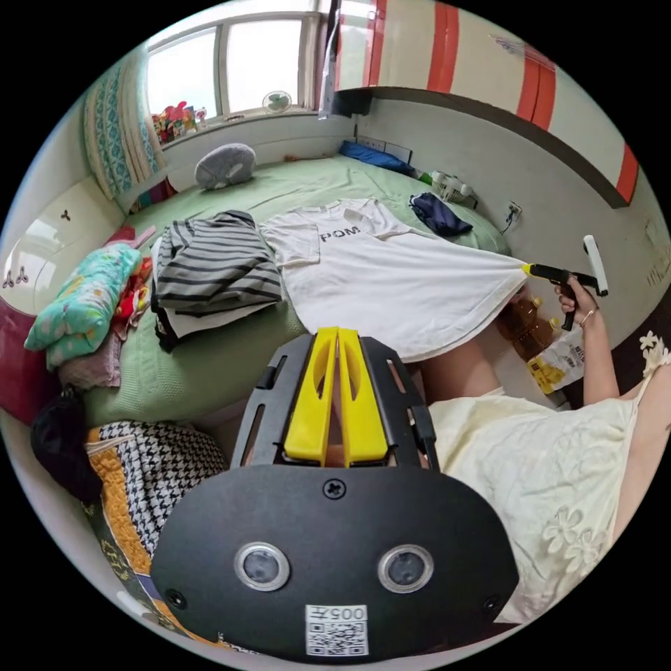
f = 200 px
If I'm looking through this camera, how far away is the surface at 239,398, in metres? Number only. Answer: 0.513
How much distance separates the camera from the surface at 180,389, in metres? Number only. Answer: 0.417
Depth check: which is nearer the camera, the surface at 275,484 or the surface at 459,235? Answer: surface at 275,484
Is it the surface at 336,232 or the surface at 199,321 that's farther from the camera? Answer: surface at 336,232
What's the range from the camera to the surface at 194,439, in metres? Number only. Answer: 0.572
Between the surface at 199,321 and the surface at 275,484, how far is it, in metres? Number only. Answer: 0.457
